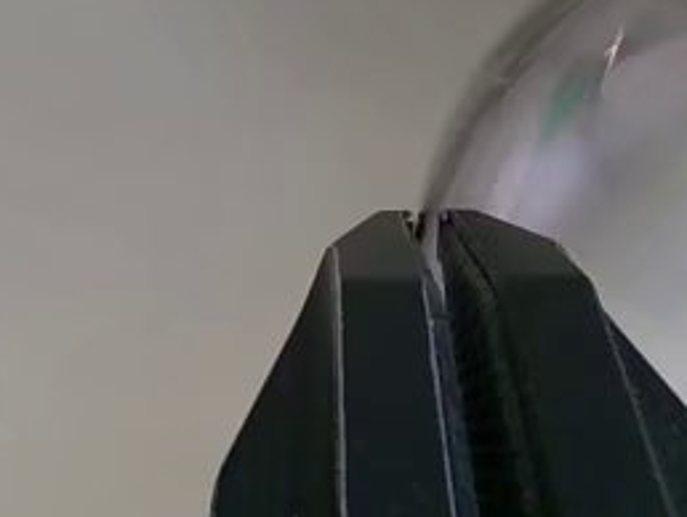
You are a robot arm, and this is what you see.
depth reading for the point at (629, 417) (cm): 6.8
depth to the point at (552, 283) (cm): 7.7
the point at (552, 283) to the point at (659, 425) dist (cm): 1.4
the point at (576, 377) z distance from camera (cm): 7.0
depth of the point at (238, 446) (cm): 6.7
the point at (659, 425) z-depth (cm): 6.8
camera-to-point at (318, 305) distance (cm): 7.6
